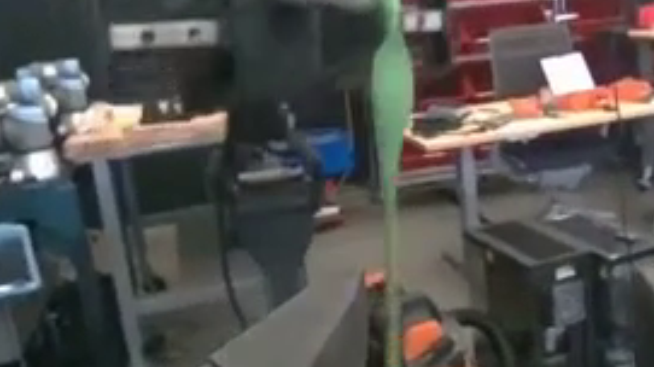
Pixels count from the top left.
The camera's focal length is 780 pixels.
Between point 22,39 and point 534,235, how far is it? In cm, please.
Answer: 321.4 centimeters
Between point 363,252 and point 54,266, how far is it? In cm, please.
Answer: 160.4 centimeters
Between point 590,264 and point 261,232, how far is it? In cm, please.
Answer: 187.2 centimeters
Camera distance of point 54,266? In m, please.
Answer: 2.779 meters
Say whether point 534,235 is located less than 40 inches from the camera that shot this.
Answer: no
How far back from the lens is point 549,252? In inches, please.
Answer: 95.3 inches
